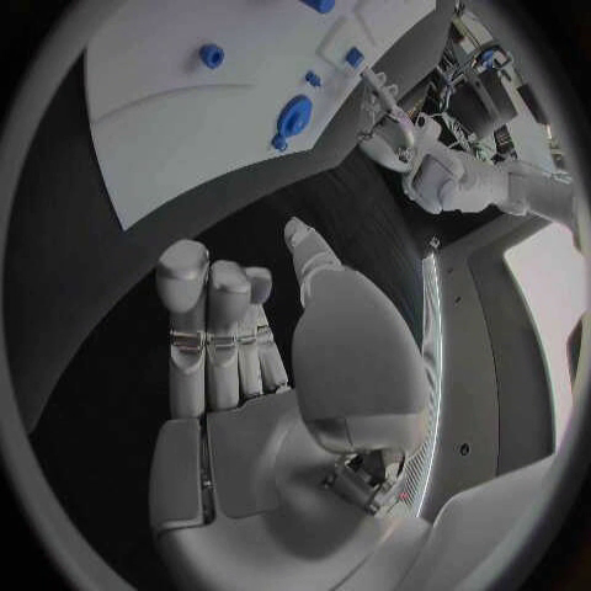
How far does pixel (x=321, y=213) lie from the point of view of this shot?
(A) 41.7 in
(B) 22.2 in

A

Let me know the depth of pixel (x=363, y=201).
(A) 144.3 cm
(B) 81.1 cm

A

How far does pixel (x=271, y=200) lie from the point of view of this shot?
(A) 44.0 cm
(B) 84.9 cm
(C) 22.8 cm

B

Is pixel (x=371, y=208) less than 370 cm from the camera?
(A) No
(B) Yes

B

